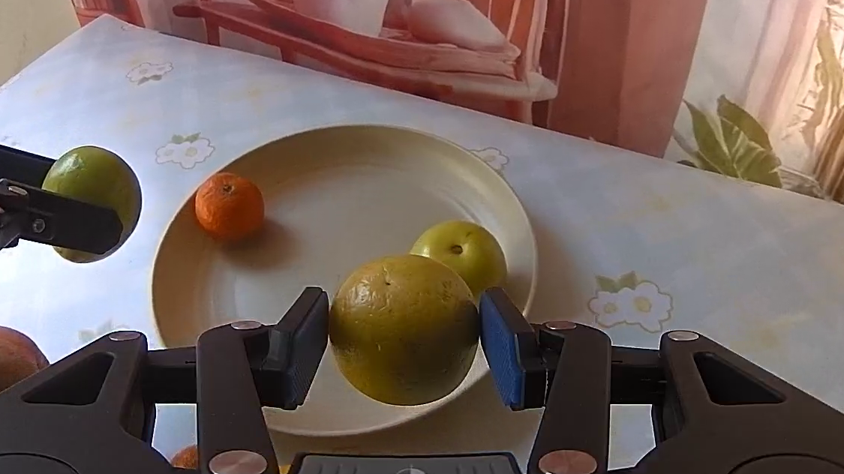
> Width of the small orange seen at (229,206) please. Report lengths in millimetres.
40
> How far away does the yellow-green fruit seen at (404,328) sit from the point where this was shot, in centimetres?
12.5
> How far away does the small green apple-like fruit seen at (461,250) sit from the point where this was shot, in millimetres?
248
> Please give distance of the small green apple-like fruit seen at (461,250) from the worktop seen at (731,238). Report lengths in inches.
7.0
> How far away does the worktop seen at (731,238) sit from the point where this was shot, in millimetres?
295
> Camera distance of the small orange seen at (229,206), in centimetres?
29.2
